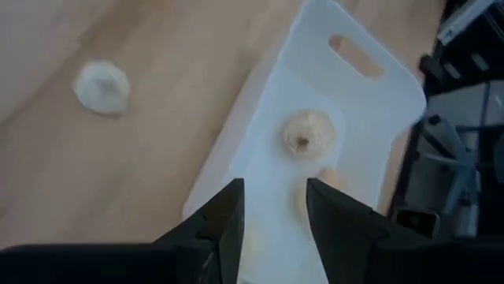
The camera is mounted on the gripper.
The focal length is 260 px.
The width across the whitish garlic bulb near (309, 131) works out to 0.042 metres.
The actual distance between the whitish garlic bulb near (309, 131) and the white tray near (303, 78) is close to 0.073 metres.
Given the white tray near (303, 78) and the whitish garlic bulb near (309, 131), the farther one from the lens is the white tray.
